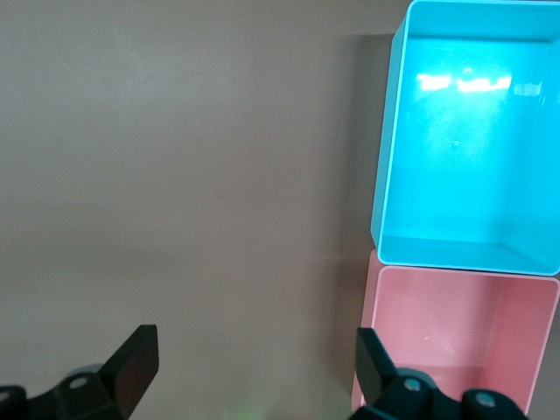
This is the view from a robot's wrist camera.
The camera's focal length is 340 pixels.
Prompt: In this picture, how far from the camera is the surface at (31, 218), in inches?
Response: 22.3 in

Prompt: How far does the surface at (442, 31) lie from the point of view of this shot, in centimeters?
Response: 44.9 cm

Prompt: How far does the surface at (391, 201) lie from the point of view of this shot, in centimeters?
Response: 53.2 cm

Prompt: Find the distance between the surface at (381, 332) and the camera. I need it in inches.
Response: 22.9 in

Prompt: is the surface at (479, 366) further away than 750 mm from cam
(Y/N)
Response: N

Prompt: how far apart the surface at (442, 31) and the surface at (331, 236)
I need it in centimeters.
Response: 32.8 cm

